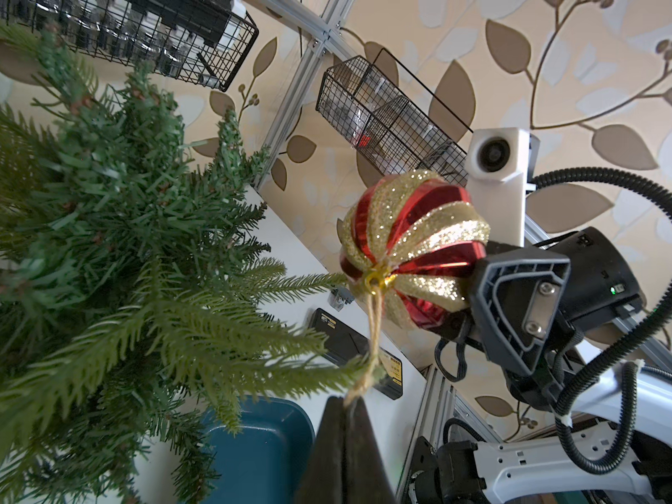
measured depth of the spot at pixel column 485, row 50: 53.1 centimetres
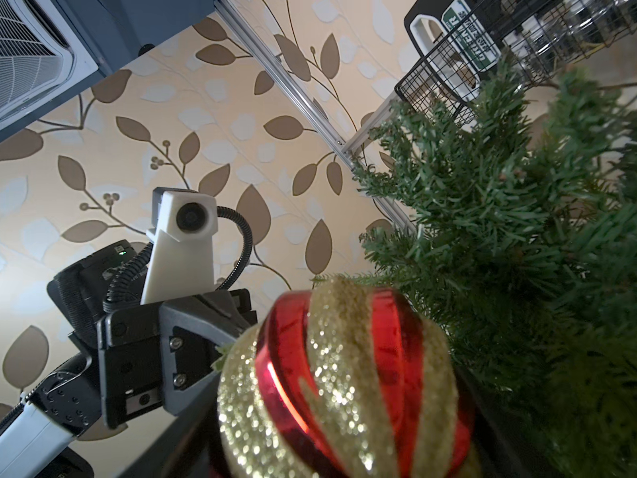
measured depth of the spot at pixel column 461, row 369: 7.5 centimetres
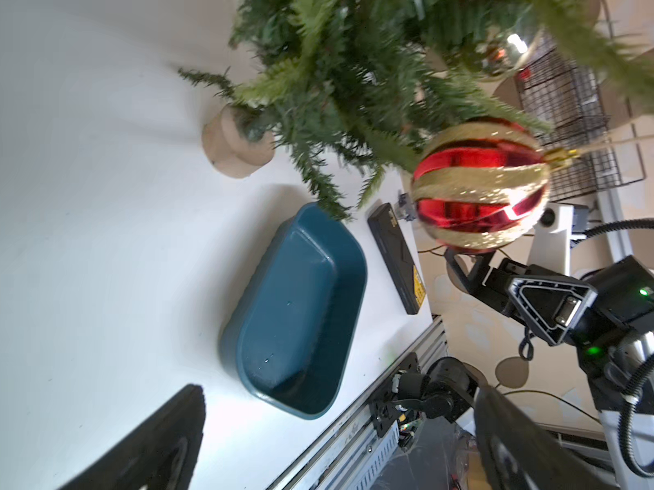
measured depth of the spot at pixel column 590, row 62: 11.5 centimetres
